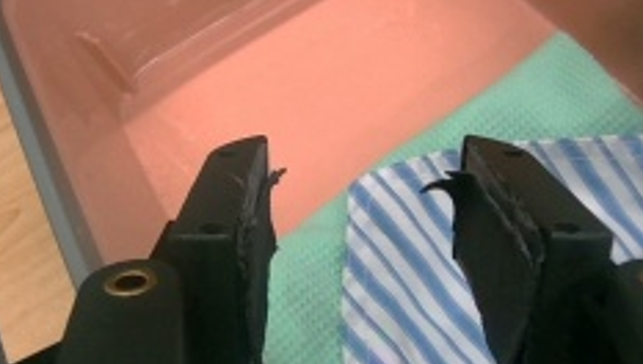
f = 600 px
How do the green waffle cloth located at <616, 100> and the spot at pixel <376, 20> compare, which is closer to the camera? The green waffle cloth located at <616, 100> is the nearer one.
How do the blue-and-white striped cloth located at <456, 332> and the spot at pixel <633, 274> compare, which is closer to the camera? The spot at pixel <633, 274> is the nearer one.
How do the spot at pixel <216, 64> and the spot at pixel <545, 111> compare, which is closer to the camera? The spot at pixel <545, 111> is the nearer one.
How do the spot at pixel <536, 17> and the spot at pixel <224, 279> compare, which is closer to the camera? The spot at pixel <224, 279> is the nearer one.
For this image, determine the depth of the spot at pixel <434, 158>. 19.3 cm.
I'm wondering how far the green waffle cloth located at <616, 100> is from the blue-and-white striped cloth located at <456, 332>. Looks like 9.3 cm.
